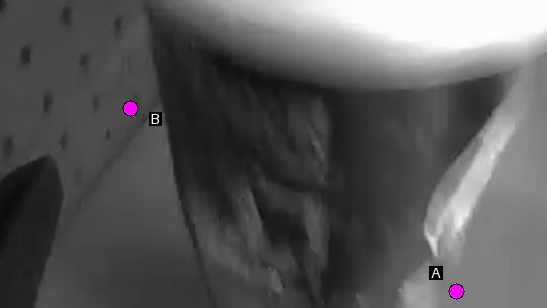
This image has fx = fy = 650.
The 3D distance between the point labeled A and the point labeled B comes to 179 mm.
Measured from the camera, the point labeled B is 329 mm away.
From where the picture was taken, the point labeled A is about 272 mm away.
